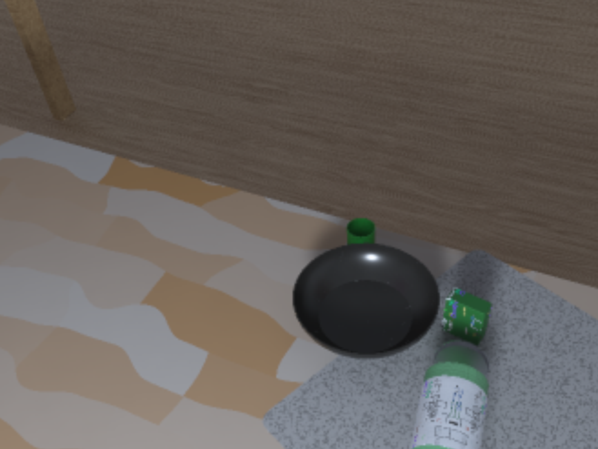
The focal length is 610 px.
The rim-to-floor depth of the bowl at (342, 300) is 0.03 metres.
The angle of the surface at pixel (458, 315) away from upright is 1 degree.
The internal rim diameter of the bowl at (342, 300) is 0.15 metres.
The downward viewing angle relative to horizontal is 42 degrees.
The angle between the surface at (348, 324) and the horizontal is 0 degrees.
